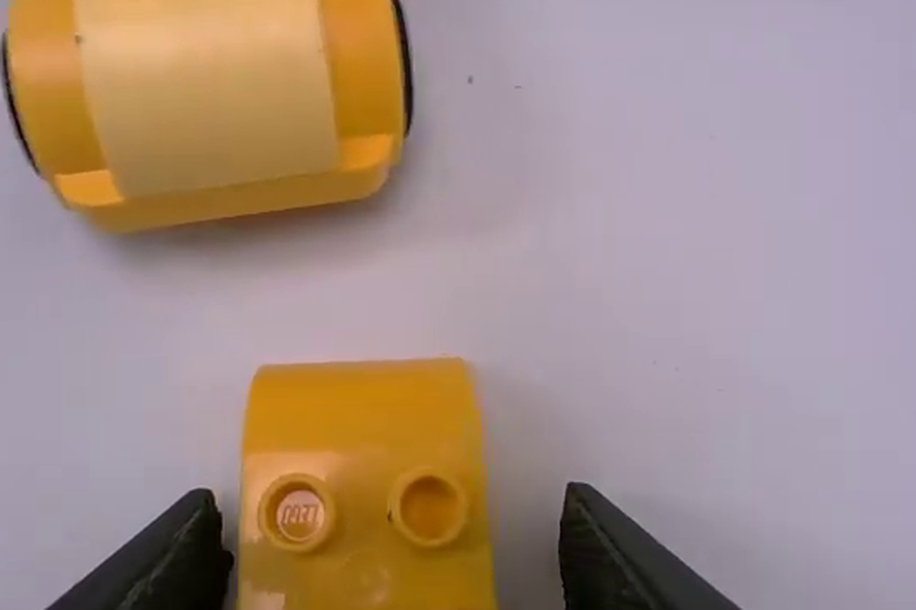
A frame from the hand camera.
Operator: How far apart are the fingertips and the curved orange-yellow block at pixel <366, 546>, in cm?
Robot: 1.7 cm.
